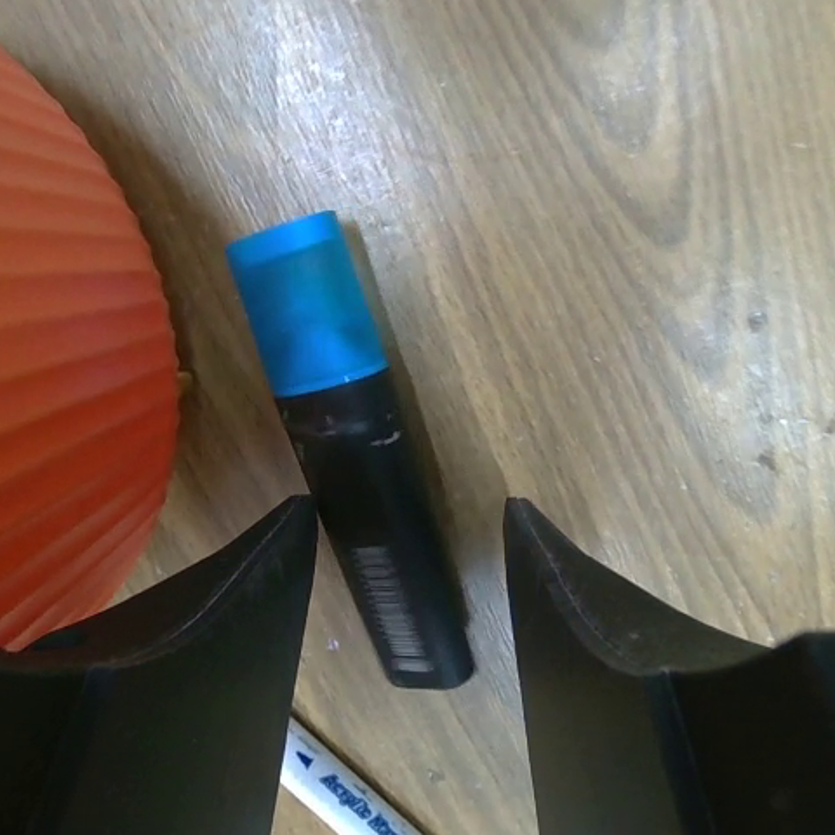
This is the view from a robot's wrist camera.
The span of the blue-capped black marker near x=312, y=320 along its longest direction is 106 mm.
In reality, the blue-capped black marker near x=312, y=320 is 22 mm wide.
